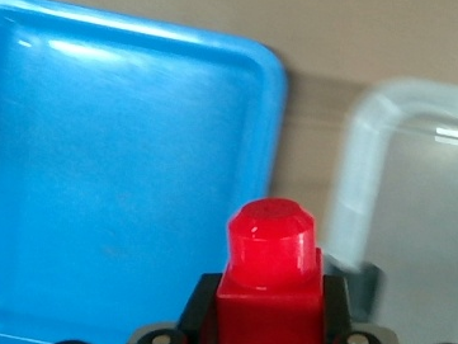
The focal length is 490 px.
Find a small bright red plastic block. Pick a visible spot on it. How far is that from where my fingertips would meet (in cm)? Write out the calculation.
Where the fingertips would meet: at (271, 322), depth ≈ 16.4 cm
Small bright red plastic block: at (270, 288), depth ≈ 14.1 cm
Ahead = object depth − fingertip depth = 14.1 − 16.4 = -2.3 cm
Right of the fingertips ≈ 0.1 cm
Down from the fingertips ≈ -1.9 cm
Total distance = √(ahead² + right² + down²) = √((-2.3)² + 0.1² + (-1.9)²) = 3.0 cm
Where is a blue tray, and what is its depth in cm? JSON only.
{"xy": [111, 137], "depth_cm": 42.4}
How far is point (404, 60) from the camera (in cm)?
41.8
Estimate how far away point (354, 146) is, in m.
0.265
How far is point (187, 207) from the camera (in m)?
0.434
